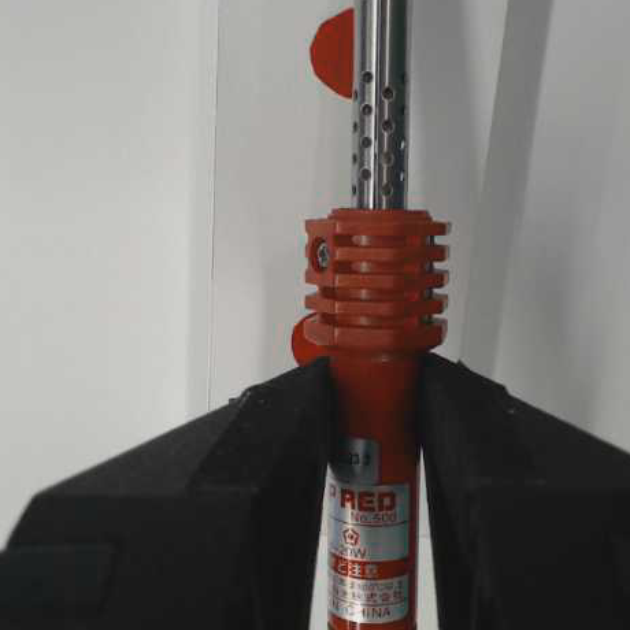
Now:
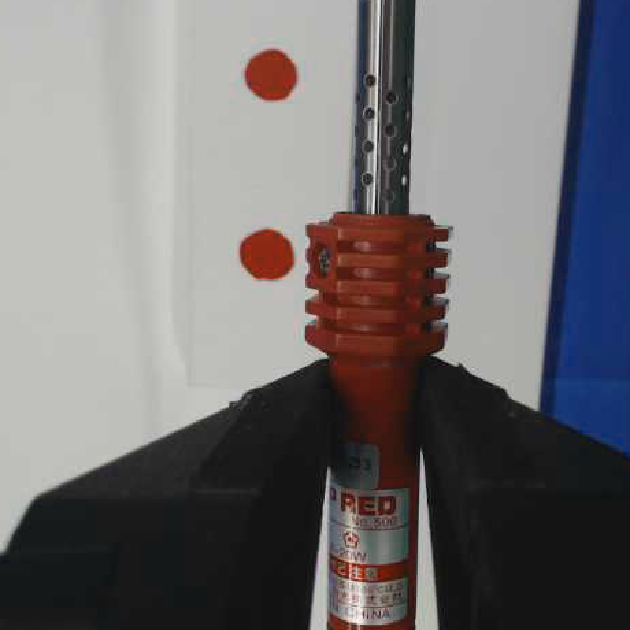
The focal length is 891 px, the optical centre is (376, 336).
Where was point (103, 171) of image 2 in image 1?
[82, 250]
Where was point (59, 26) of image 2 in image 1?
[9, 27]
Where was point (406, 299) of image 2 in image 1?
moved
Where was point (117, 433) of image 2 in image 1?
hidden
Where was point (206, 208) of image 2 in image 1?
[237, 307]
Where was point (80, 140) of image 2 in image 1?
[45, 203]
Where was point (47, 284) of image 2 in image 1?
[1, 404]
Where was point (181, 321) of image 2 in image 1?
hidden
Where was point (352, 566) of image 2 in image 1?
moved
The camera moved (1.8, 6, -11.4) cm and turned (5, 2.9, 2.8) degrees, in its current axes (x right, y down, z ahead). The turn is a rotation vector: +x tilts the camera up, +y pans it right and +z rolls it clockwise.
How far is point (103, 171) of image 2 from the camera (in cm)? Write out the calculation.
In image 1: (82, 250)
Lens distortion: small
Without the rotation = (82, 250) rotated by (-5, -2.9, -2.8) degrees = (30, 343)
Parallax in y = 343 − 171 = 172 px
Pixels from centre = 343 − 336 = 7 px
Depth = (focal length × move down − pixels from centre × move ahead) ÷ parallax = (891 × 6 − 7 × (-11.4)) ÷ 172 = (5346 − (-79.8)) ÷ 172 = 5425.8 ÷ 172 = 31.5 cm
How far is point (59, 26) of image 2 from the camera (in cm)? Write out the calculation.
In image 1: (9, 27)
Lens distortion: small
Without the rotation = (9, 27) rotated by (-5, -2.9, -2.8) degrees = (-48, 125)
Parallax in x = -48 − 59 = -107 px
Pixels from centre = -48 − 376 = -424 px
Depth = (focal length × move right − pixels from centre × move ahead) ÷ parallax = (891 × 1.8 − (-424) × (-11.4)) ÷ (-107) = (1603.8 − 4833.6) ÷ (-107) = -3229.8 ÷ (-107) = 30.2 cm
